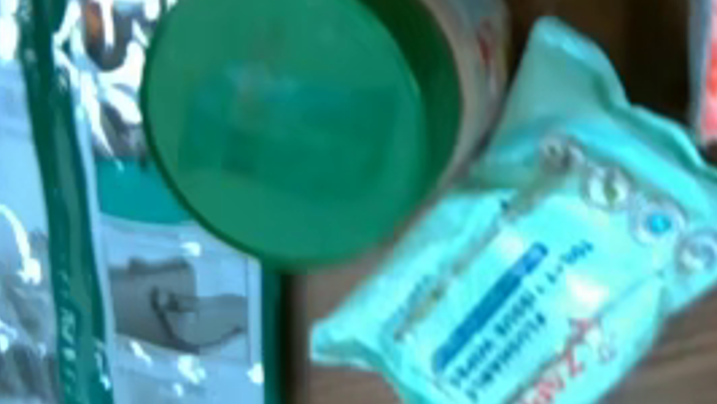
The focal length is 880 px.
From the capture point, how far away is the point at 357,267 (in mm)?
292

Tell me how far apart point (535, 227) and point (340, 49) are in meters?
0.08

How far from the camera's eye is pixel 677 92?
23.1 cm

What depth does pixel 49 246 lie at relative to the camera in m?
0.32

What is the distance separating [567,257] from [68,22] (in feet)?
0.55

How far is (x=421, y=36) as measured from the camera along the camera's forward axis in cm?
17.8

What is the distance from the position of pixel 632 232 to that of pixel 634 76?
48mm

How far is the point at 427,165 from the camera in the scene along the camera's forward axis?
0.583 feet

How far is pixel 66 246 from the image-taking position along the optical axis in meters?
0.32

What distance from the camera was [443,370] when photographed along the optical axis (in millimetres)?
250

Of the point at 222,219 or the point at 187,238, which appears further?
the point at 187,238

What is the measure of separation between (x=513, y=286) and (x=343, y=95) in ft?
0.28

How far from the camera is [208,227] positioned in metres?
0.20

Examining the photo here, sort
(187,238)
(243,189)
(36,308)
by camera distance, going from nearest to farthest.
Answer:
(243,189) < (187,238) < (36,308)

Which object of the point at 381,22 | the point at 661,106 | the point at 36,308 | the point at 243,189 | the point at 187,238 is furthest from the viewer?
the point at 36,308

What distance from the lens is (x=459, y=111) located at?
19.0cm

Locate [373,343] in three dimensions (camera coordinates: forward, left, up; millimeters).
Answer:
(257, -5, -41)

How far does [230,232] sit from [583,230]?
0.09 metres

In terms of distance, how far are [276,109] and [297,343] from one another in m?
0.14

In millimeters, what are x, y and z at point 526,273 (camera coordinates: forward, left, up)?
(234, -46, -19)

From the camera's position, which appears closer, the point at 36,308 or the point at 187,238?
the point at 187,238

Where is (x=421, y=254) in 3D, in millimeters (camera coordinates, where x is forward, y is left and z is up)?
(245, -18, -14)

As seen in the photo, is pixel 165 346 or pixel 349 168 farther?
pixel 165 346
